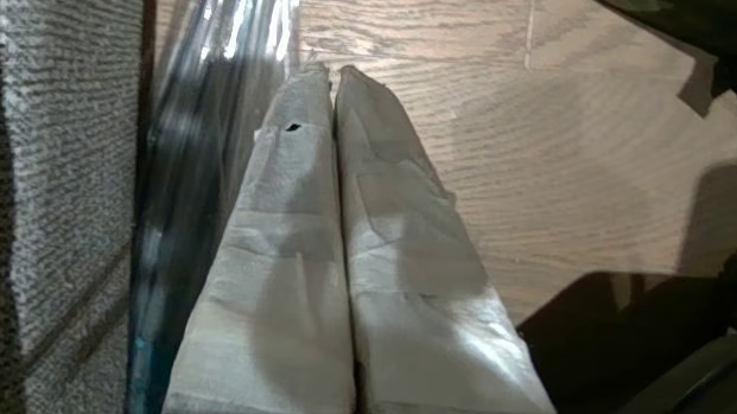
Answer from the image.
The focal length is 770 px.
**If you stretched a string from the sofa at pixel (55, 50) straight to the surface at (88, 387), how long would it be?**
164 mm

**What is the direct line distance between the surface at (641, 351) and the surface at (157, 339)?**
361 mm

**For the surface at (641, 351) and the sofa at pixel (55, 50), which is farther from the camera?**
the surface at (641, 351)

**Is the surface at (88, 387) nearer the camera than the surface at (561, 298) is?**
yes

